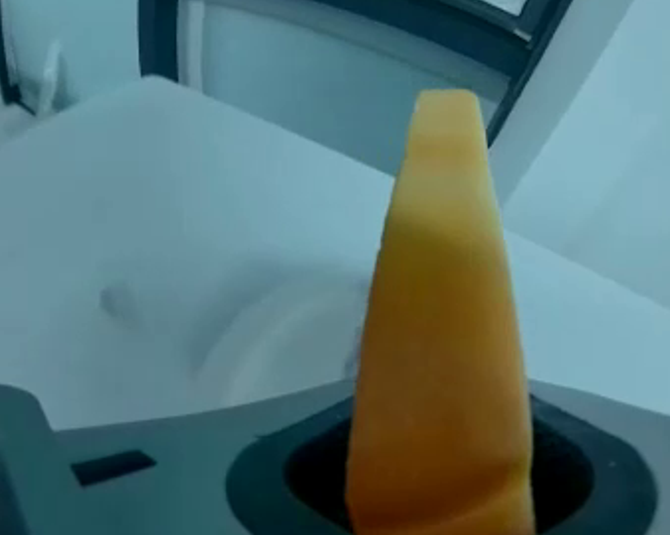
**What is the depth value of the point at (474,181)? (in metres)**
0.068 m

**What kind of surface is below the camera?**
It is a plain, smooth white surface that looks like a tabletop.

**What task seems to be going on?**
It isn't clear, but the gripper seems to be over a table near a pale round object, with nothing visibly held.

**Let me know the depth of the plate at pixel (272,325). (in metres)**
0.185 m

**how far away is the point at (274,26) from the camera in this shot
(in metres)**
0.591 m

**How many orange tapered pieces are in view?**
There is one orange tapered piece in view.

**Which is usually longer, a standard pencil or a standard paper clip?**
A standard pencil is usually longer than a standard paper clip.

